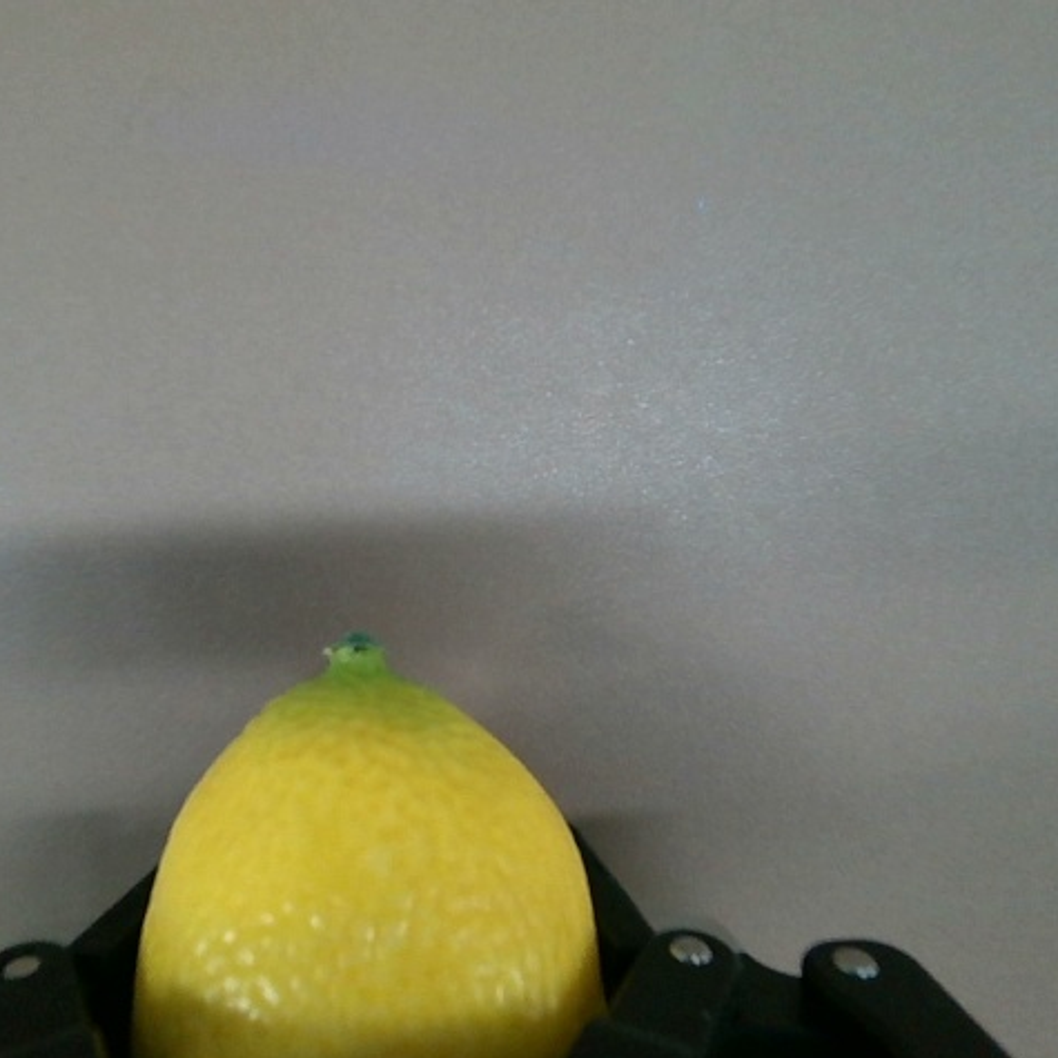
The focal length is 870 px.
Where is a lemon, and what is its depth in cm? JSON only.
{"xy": [373, 900], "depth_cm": 9.9}
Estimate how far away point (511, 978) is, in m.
0.10
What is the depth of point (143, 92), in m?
0.17
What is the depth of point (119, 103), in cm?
16.9
